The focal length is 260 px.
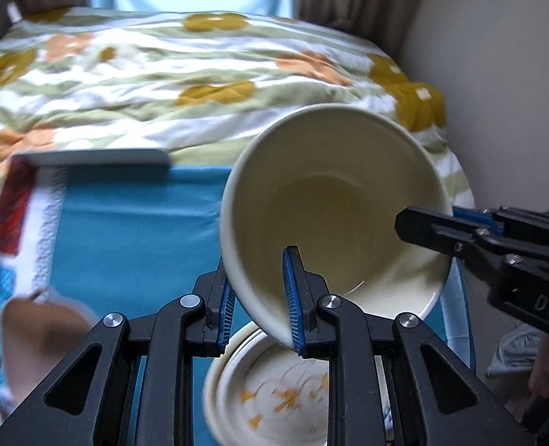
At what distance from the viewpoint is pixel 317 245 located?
0.16 metres

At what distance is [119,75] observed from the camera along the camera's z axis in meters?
0.60

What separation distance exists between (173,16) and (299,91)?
753 millimetres

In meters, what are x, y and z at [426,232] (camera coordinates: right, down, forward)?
(0.078, 0.007, 0.115)

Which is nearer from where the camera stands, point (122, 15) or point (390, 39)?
point (122, 15)

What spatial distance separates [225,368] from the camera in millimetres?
220

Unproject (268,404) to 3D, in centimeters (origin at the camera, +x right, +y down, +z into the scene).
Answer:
(-0.4, 20.6, 23.6)

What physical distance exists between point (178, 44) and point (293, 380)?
992 mm

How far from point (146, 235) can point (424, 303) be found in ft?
0.99

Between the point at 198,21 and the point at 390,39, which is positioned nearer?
the point at 198,21

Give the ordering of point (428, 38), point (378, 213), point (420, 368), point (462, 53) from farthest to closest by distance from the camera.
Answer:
point (428, 38), point (462, 53), point (378, 213), point (420, 368)

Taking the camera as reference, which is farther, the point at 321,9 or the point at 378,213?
the point at 321,9

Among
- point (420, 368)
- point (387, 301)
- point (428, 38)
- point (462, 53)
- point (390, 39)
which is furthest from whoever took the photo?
point (390, 39)

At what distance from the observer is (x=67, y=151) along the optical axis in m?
0.27

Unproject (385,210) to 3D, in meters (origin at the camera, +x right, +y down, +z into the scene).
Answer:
(0.071, -0.007, 0.153)

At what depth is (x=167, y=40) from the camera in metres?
0.69

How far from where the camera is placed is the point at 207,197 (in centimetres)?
33.1

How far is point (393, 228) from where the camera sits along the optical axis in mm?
150

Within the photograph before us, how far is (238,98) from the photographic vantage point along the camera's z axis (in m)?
0.61

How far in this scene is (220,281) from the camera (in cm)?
9.6

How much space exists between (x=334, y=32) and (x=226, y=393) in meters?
1.39

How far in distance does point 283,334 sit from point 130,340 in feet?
0.18

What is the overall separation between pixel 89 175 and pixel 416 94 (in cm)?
97.5
